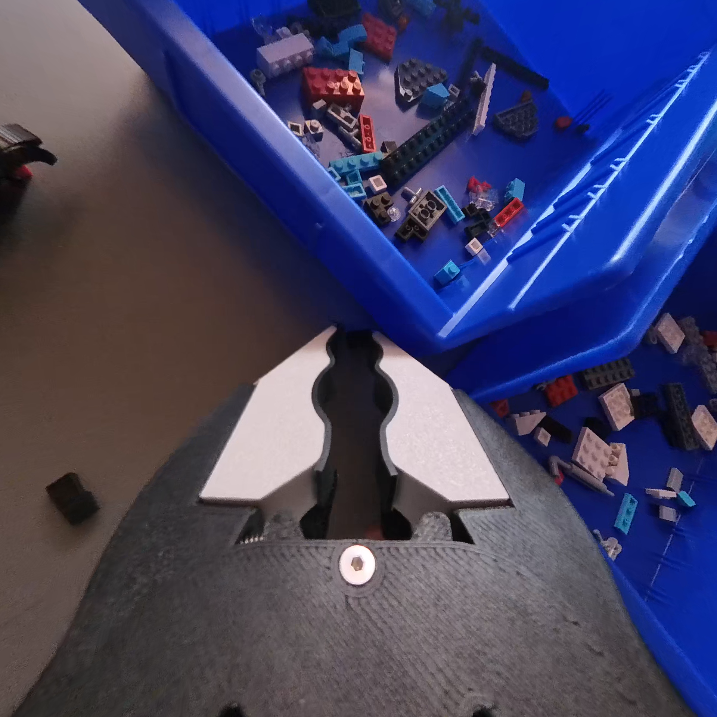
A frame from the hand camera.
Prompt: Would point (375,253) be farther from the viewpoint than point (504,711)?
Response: yes

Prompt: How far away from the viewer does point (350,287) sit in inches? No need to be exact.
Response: roughly 5 inches

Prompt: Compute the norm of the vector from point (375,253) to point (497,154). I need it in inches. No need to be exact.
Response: roughly 7 inches

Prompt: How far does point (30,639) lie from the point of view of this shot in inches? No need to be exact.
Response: roughly 4 inches

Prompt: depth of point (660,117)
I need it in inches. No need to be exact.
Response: roughly 5 inches

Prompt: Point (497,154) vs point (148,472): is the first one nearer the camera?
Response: no

